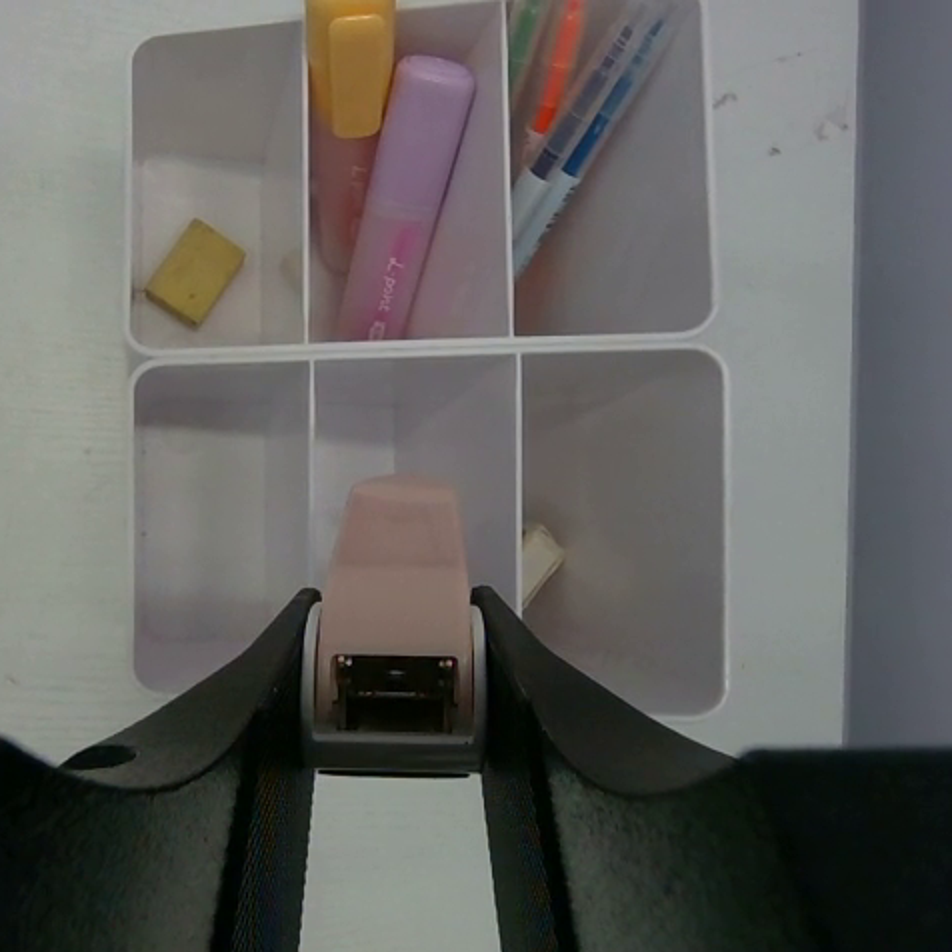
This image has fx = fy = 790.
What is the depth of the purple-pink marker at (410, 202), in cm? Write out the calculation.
Real size: about 2.3 cm
Edges: (368, 193), (438, 209)
Size in the image = sqrt((438 - 368)^2 + (209 - 193)^2) = 72 px
Distance = focal length * real size / size in the image = 790 * 2.3 / 72 = 25.2 cm
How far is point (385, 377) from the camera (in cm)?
23.4
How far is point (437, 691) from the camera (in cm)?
10.7
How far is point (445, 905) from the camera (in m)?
0.317
